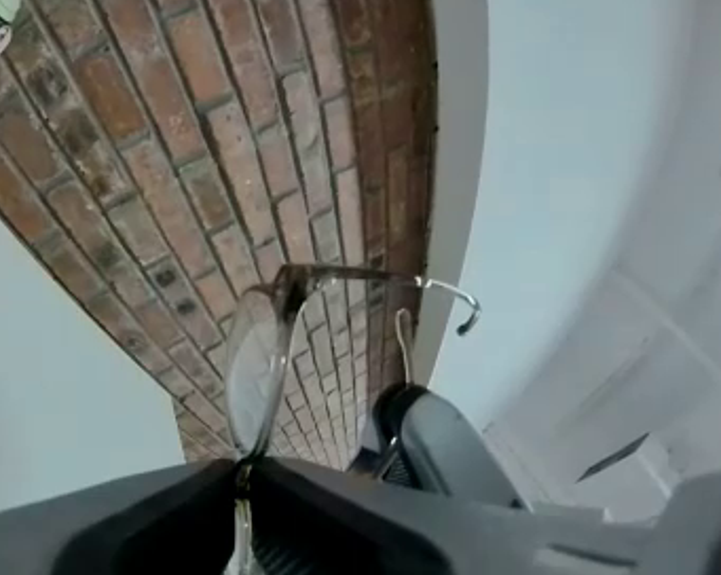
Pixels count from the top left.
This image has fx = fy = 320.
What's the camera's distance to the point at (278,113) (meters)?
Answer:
0.420 meters from the camera.
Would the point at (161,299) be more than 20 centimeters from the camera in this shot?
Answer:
yes
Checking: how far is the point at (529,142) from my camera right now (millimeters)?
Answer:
It's 557 millimeters away.
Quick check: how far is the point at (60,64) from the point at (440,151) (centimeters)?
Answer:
60.0 centimeters or so.
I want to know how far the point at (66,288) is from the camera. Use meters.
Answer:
Looks like 0.339 meters.
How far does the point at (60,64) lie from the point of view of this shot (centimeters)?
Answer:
20.7 centimeters, roughly.
